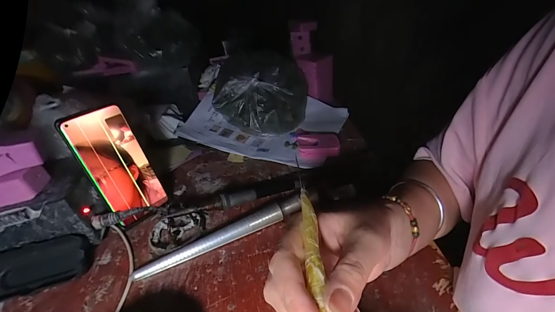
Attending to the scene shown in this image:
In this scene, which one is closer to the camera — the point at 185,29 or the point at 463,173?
the point at 463,173

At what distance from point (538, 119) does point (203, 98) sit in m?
0.53

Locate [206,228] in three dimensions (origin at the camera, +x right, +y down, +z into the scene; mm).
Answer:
(-95, 98, 373)

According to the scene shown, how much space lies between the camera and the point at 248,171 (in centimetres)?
46.4

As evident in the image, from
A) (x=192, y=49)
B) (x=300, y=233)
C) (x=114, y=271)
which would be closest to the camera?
(x=300, y=233)

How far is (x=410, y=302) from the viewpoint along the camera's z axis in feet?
0.90

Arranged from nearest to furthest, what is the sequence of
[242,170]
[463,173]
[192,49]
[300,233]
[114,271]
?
[300,233] < [463,173] < [114,271] < [242,170] < [192,49]

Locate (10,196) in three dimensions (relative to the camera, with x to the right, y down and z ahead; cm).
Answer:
(-29.9, 4.6, 31.0)

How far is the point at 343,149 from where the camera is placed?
50.4cm

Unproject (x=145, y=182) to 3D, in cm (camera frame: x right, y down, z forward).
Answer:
(-18.5, 3.8, 39.0)

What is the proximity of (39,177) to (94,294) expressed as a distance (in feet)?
0.50

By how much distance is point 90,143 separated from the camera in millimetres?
343

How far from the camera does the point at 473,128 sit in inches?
10.36

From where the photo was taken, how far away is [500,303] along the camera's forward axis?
18.2 centimetres

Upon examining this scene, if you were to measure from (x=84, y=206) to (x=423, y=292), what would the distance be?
399 millimetres

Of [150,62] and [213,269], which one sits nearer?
[213,269]

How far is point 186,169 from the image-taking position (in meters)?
0.49

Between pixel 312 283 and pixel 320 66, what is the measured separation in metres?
0.49

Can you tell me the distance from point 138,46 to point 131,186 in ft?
0.85

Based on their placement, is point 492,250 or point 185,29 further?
point 185,29

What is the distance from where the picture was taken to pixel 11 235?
31.8 cm

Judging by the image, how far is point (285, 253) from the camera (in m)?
0.17

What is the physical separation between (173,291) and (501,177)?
330 mm
